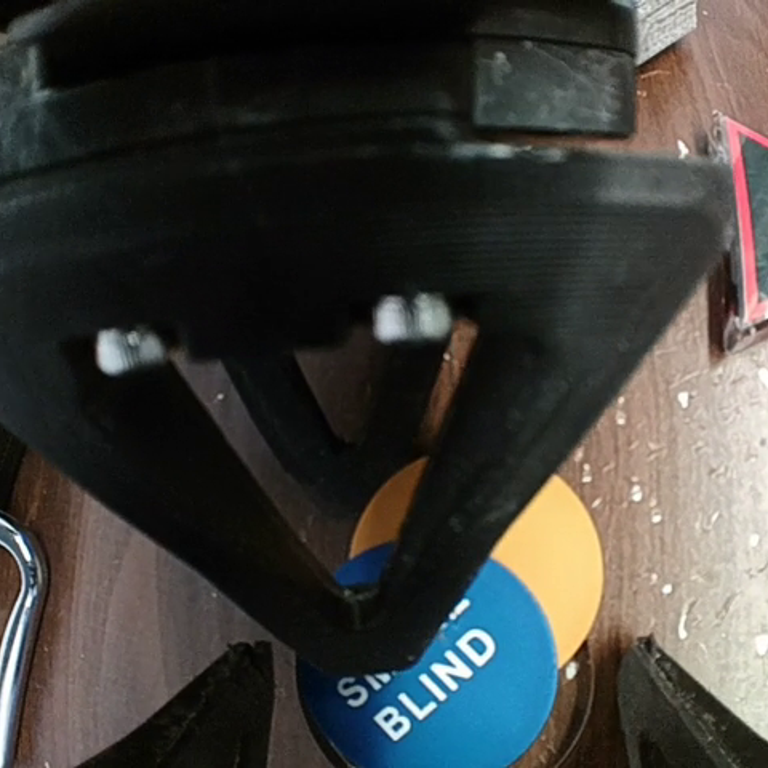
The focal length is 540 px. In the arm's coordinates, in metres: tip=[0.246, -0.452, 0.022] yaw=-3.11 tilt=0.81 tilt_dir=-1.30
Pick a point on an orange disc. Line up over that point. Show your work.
Orange disc: at (546, 546)
Going straight down, the gripper lands at: (458, 666)
Error right in the image ≈ 0.020 m
Error up in the image ≈ 0.024 m
Image right, in the arm's axes = (cos(yaw), sin(yaw)) = (cos(-3.11), sin(-3.11)) = (-1.000, -0.032)
Image up, in the arm's axes = (-sin(yaw), cos(yaw)) = (0.032, -1.000)
Move = error right × image right + error up × image up = 0.020 × (-1.000, -0.032) + 0.024 × (0.032, -1.000) = (-0.019, -0.025) m
Target = tip + move = (0.246, -0.452) + (-0.019, -0.025) = (0.227, -0.477) m
Distance to move = √((-0.019)² + (-0.025)²) = 0.031 m
Already lined up (within 0.02 m)? 0.031 ≥ 0.02, so no
